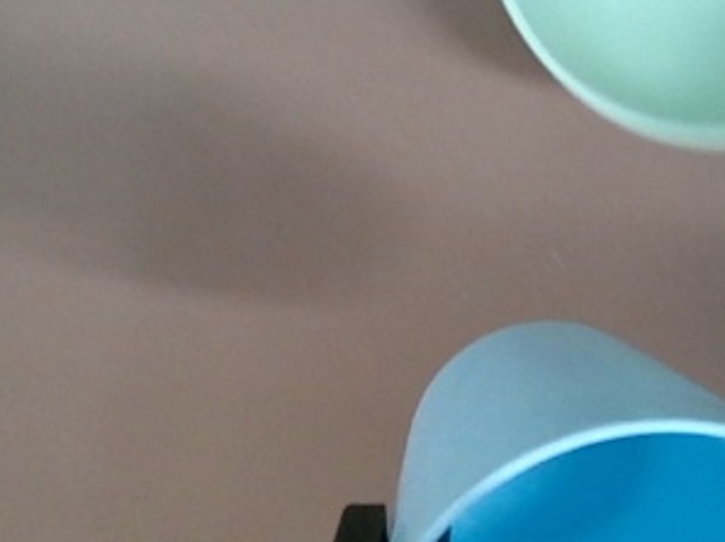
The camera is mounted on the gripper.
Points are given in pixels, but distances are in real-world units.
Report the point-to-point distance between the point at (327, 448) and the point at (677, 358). My estimate is 0.135 m.
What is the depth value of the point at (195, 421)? Maybe 0.363 m.
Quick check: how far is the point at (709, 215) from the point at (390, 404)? It's about 0.134 m.
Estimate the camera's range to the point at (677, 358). The camera is 0.337 m from the point at (677, 358).
